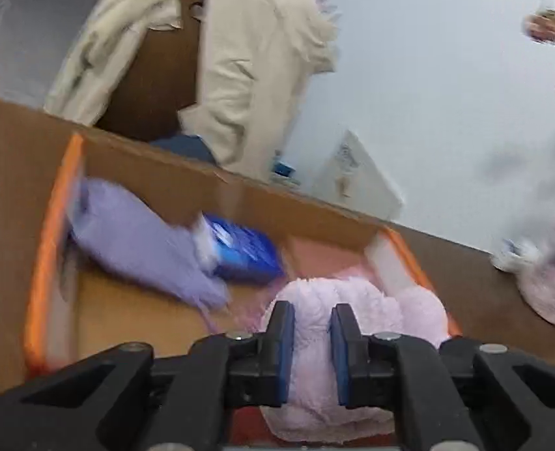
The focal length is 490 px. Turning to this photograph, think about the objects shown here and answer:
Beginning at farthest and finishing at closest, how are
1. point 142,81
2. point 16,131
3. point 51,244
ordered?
point 142,81
point 16,131
point 51,244

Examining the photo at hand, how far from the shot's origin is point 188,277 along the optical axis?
385mm

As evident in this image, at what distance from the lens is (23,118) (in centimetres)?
46.8

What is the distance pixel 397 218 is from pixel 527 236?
0.425 meters

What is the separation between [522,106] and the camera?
94.8 cm

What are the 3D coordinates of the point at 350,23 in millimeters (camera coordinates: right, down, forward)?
(277, -785, 1762)

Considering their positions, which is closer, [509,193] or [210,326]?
[210,326]

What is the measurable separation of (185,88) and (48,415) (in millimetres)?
1017

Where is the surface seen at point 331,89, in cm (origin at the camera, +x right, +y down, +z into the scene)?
(19.8, -50.8, 176.7)

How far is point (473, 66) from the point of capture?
43.92 inches

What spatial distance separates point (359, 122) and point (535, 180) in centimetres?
74.2

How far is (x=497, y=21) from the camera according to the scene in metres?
1.058

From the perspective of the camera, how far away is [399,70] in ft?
4.613

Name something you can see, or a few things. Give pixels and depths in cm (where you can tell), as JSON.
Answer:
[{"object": "lilac plush", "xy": [369, 307]}, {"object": "box", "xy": [46, 274], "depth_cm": 24.6}]

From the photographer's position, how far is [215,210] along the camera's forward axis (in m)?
0.445

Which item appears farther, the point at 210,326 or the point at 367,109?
the point at 367,109

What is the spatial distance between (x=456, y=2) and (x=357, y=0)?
62.2 cm

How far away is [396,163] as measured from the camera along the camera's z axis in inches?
51.78
